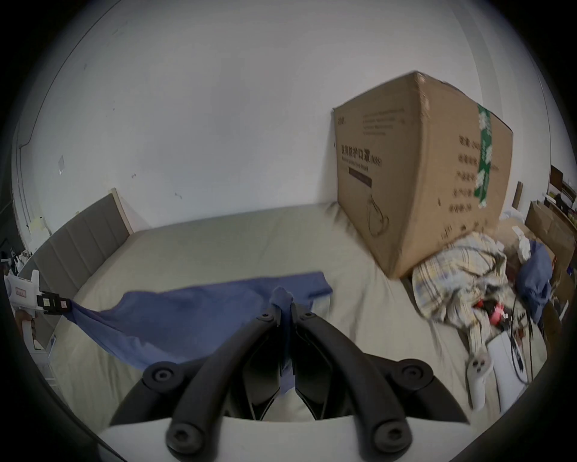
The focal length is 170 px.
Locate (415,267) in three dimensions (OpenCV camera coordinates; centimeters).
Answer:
(33.4, 9.5, 36.2)

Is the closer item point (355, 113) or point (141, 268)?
point (355, 113)

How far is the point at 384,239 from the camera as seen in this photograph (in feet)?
1.419

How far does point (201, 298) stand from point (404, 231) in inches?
21.31

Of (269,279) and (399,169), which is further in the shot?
(269,279)

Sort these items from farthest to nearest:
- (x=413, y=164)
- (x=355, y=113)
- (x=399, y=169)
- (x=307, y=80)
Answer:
(x=307, y=80) → (x=355, y=113) → (x=399, y=169) → (x=413, y=164)

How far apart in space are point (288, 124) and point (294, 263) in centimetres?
65.2

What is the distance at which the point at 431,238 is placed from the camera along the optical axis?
331 mm

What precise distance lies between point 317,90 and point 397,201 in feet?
2.226

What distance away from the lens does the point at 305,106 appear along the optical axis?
2.225ft

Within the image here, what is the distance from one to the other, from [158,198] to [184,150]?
0.372m

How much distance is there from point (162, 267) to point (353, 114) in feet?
3.022

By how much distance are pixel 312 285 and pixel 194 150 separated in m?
0.870

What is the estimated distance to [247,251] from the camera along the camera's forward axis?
23.43 inches

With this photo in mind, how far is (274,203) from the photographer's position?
0.933 metres

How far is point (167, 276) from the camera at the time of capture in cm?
50.5

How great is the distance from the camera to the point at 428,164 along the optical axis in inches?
9.52

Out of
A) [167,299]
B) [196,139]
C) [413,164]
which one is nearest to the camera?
[413,164]

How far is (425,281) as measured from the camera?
0.315 meters

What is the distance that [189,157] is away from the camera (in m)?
0.772

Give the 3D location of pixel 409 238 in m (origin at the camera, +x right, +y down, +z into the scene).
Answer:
(0.282, 0.015, 0.334)

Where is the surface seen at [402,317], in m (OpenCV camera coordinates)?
(0.255, 0.192, 0.298)

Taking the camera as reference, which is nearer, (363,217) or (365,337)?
(365,337)
